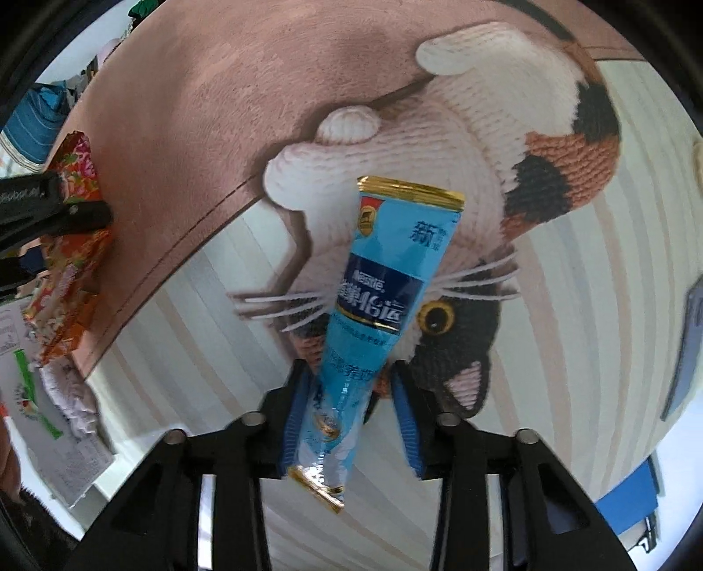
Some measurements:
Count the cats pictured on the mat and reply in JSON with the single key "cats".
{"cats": 1}
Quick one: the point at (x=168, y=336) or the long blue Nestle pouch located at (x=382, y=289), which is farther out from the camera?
the point at (x=168, y=336)
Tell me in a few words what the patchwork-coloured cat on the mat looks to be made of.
knitted yarn, shown as a print
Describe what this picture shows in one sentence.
A gripper with black and blue jaws is positioned around a slim blue packet with gold ends, lying on a striped mat printed with a knitted cat, with a red patterned bag off to the left.
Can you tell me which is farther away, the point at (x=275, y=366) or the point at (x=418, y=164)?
the point at (x=275, y=366)
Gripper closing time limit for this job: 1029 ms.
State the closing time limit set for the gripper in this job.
1029 ms
